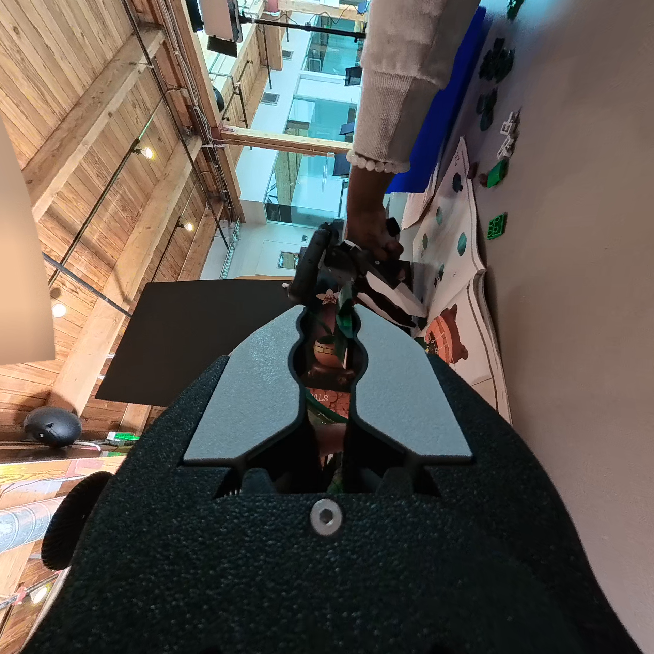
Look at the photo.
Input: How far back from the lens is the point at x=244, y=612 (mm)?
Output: 40 millimeters
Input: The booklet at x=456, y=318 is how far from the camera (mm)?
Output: 248 millimeters
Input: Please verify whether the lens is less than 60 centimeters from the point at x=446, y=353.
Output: yes
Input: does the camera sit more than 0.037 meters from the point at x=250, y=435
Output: yes
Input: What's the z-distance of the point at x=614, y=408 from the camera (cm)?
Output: 12 centimeters
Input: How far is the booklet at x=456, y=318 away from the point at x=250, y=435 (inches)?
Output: 9 inches
